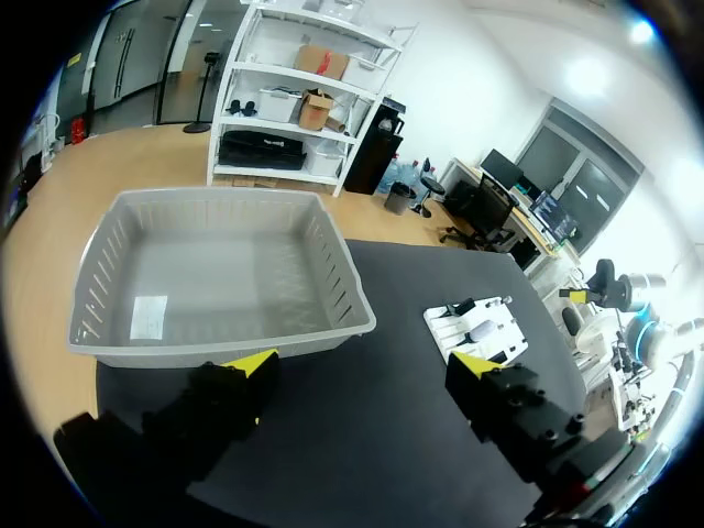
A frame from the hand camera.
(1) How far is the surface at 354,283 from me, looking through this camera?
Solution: Approx. 26.6 cm
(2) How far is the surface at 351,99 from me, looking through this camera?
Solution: Approx. 177.2 cm
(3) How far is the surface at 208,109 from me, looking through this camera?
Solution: Approx. 192.7 cm
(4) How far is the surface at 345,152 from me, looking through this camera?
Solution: Approx. 189.7 cm
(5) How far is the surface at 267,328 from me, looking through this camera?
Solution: Approx. 26.1 cm
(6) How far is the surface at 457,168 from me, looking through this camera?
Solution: Approx. 276.9 cm
